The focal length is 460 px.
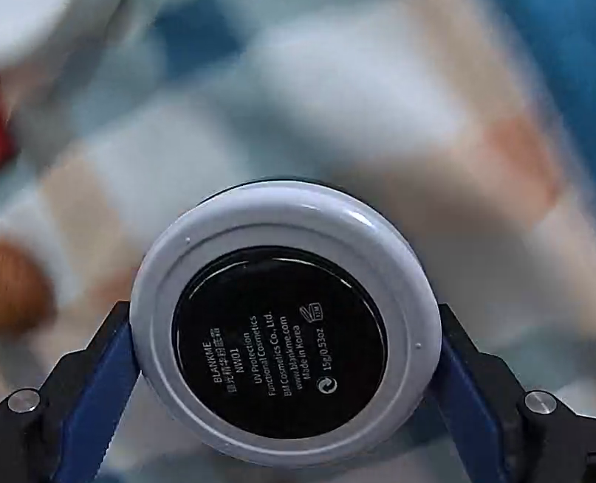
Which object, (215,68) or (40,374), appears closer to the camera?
(215,68)

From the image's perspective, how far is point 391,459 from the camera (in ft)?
0.486

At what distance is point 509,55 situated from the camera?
110mm

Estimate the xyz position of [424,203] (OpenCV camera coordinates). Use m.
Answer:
(0.035, -0.010, 0.122)

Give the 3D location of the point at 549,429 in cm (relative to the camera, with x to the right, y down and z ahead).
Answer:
(4.5, 3.5, 6.8)

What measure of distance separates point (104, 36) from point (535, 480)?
15.9 centimetres

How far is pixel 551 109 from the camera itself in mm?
112

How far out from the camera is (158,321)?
99 mm

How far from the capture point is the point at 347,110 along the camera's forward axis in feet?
0.389

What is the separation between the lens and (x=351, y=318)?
3.63 inches

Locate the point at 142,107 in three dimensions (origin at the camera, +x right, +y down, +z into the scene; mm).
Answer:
(-48, -41, 129)

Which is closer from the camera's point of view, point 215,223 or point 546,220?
point 215,223

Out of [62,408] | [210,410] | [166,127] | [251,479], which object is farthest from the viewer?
[251,479]

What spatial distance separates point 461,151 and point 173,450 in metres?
0.146

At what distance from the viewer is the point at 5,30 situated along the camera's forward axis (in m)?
0.103

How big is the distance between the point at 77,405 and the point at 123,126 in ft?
0.296

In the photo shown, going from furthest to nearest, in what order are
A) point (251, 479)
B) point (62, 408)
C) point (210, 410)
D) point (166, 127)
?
point (251, 479)
point (166, 127)
point (210, 410)
point (62, 408)

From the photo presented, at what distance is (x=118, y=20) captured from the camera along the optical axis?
0.404 feet

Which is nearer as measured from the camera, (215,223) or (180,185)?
(215,223)

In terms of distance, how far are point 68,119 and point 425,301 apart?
124mm

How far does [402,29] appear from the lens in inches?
4.37

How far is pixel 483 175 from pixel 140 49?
108 mm

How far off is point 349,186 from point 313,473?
0.348 feet
